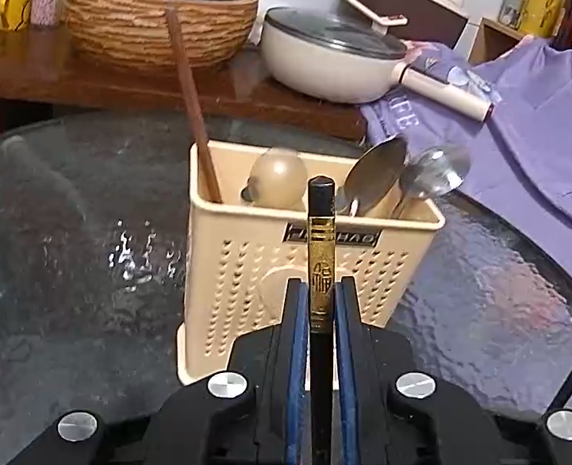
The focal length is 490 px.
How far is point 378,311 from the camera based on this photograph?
1.015ft

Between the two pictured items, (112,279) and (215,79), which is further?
(215,79)

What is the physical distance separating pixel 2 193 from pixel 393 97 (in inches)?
27.92

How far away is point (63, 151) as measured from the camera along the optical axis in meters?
0.54

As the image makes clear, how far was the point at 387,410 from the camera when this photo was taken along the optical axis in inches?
3.09

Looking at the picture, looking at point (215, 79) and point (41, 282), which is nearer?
point (41, 282)

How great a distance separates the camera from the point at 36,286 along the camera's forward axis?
1.203ft

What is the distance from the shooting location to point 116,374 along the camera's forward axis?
322mm

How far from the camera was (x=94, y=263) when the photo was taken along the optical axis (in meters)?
0.41

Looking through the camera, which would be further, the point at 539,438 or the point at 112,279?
the point at 112,279

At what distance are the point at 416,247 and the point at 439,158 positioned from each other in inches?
2.54

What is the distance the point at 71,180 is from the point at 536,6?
3.954 feet

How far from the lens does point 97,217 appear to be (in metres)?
0.46

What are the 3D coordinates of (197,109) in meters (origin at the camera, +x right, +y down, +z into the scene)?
(-0.051, -0.069, 0.269)

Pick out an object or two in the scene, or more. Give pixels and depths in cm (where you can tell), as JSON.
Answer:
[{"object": "woven basin", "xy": [157, 11]}, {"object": "wooden chopstick", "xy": [201, 136], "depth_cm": 27.3}, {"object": "cream slotted utensil holder", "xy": [293, 259], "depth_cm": 26.6}, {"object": "wooden counter", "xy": [32, 60], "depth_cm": 75.8}, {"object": "white pan", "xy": [333, 52], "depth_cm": 78.5}]

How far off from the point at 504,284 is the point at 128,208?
418 mm

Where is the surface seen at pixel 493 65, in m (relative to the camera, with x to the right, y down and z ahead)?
(0.524, -0.413, 1.098)

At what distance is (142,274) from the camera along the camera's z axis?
16.29 inches
